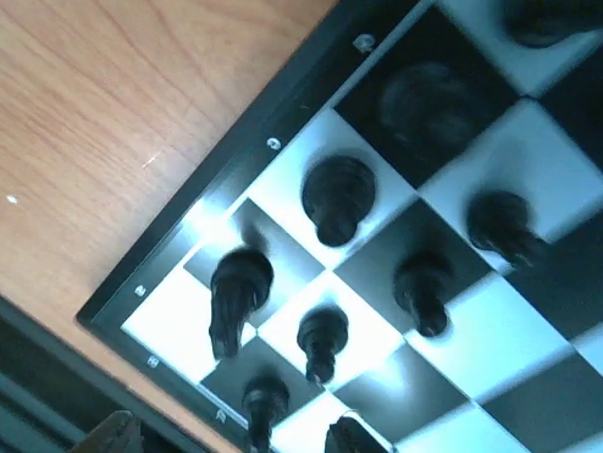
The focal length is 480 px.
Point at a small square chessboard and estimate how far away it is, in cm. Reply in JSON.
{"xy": [498, 407], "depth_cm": 14.5}
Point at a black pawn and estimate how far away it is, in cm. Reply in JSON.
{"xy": [322, 333], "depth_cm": 13.9}
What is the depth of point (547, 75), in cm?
10.5
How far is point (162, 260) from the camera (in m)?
0.147
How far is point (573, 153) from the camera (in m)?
0.111
